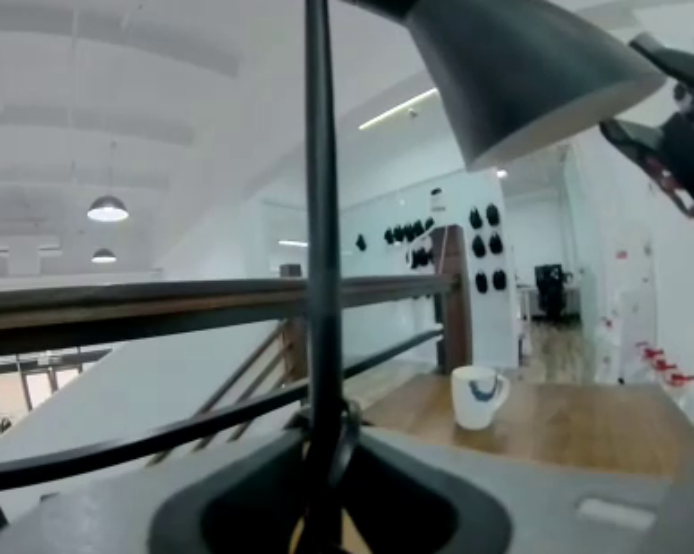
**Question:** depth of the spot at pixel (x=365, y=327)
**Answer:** Roughly 174.0 inches.

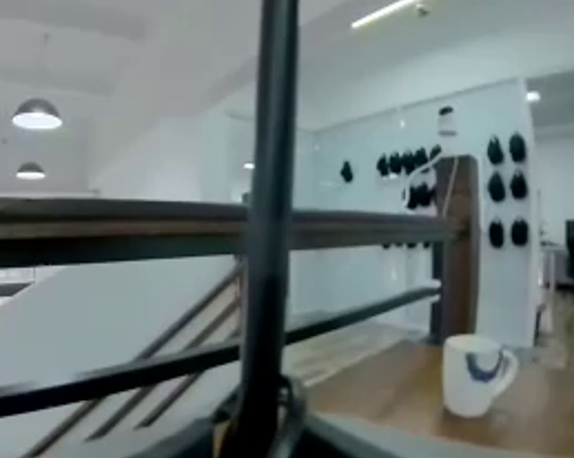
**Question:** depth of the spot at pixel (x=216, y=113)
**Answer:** Roughly 148.1 inches.

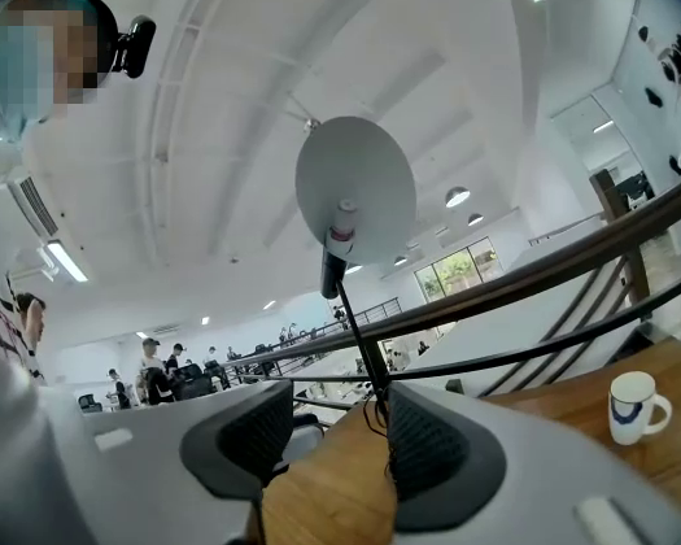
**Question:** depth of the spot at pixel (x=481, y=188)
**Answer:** Roughly 207.4 inches.

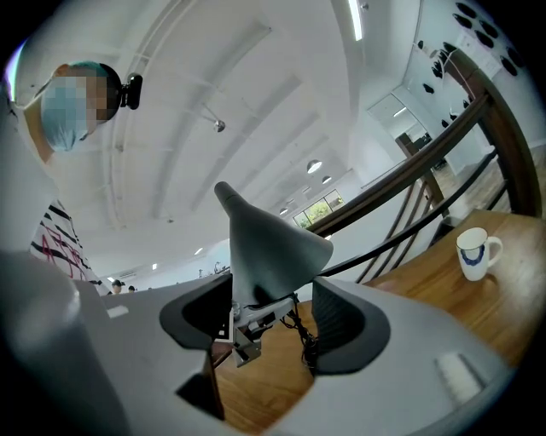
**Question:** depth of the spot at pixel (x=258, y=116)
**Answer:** Roughly 116.4 inches.

